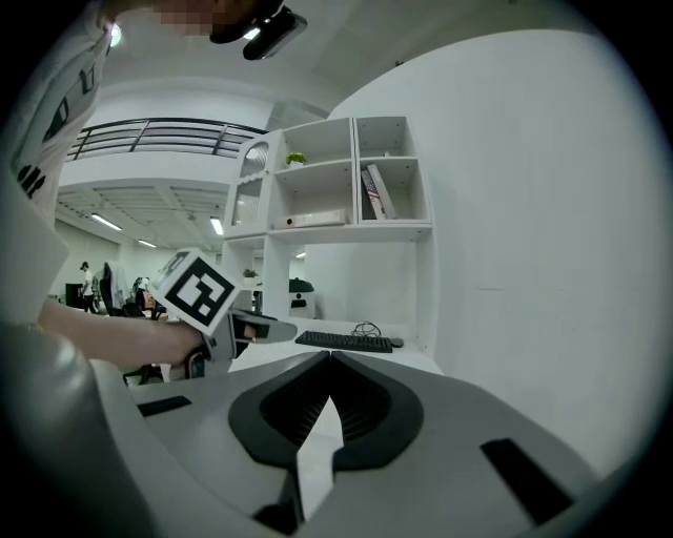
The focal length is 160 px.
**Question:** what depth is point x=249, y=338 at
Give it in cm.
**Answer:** Approximately 17.8 centimetres

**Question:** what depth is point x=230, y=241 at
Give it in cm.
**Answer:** Approximately 70.3 centimetres

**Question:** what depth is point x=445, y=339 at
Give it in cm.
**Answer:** Approximately 64.6 centimetres

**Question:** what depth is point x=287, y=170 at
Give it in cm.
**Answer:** Approximately 65.1 centimetres

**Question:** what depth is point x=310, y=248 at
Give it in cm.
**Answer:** Approximately 179.6 centimetres

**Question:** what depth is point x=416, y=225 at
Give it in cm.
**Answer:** Approximately 53.2 centimetres

